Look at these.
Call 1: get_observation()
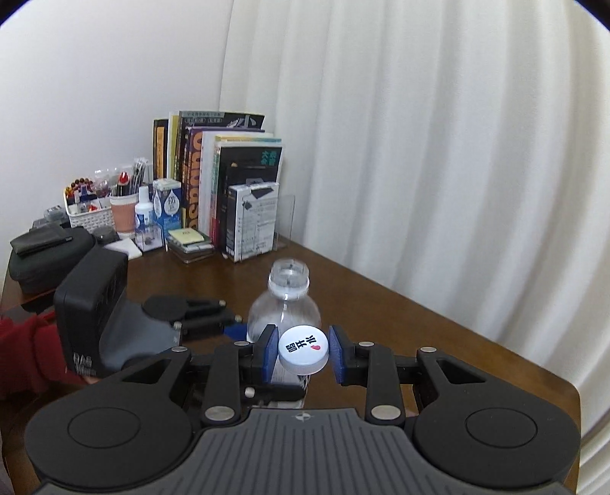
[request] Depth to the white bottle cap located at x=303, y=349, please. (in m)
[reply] Its depth is about 0.127 m.
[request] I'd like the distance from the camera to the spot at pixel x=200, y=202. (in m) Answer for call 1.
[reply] I'd estimate 0.590 m.
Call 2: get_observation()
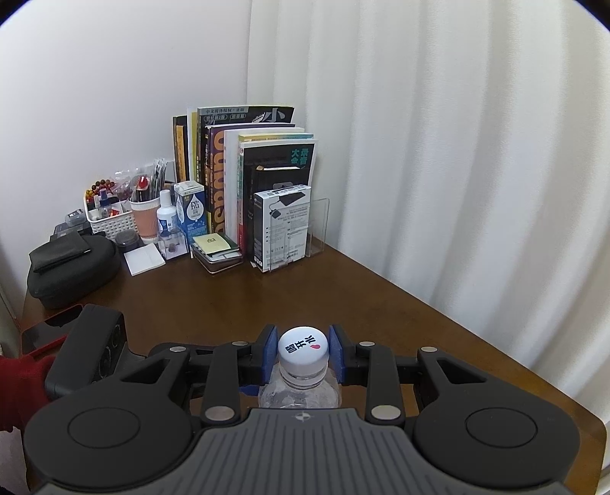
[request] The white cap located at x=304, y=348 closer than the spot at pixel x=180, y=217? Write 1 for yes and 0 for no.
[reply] 1
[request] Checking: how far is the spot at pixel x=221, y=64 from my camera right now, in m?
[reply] Roughly 0.646 m from the viewpoint.
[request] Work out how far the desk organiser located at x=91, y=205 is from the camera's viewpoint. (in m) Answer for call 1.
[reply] Close to 0.547 m.
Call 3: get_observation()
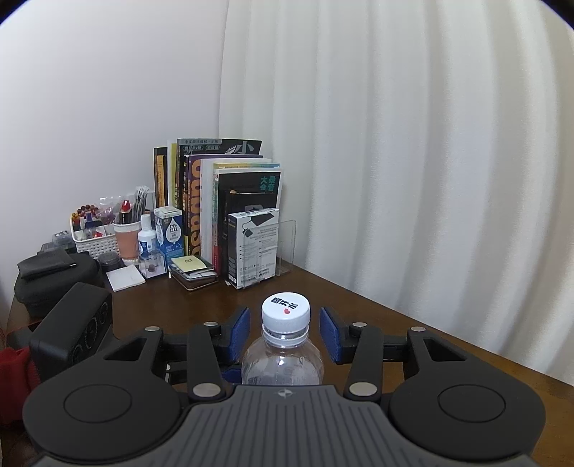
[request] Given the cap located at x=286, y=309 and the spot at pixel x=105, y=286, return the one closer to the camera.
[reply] Pretty sure it's the cap located at x=286, y=309.
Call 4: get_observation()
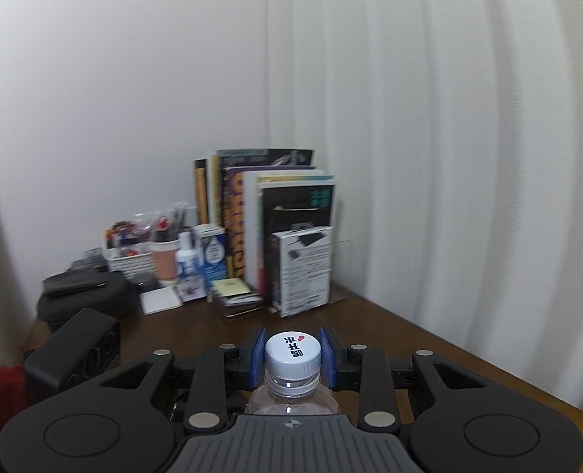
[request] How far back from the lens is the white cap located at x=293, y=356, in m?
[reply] Roughly 0.118 m from the viewpoint.
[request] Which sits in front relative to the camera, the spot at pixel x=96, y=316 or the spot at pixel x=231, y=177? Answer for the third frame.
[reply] Should be the spot at pixel x=96, y=316.
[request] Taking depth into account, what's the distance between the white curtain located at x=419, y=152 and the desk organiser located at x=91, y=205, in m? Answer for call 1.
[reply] Around 0.755 m.
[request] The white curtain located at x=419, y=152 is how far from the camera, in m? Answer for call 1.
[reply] Roughly 0.480 m from the viewpoint.
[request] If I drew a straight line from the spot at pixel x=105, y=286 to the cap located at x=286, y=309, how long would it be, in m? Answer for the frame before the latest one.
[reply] Roughly 0.509 m.
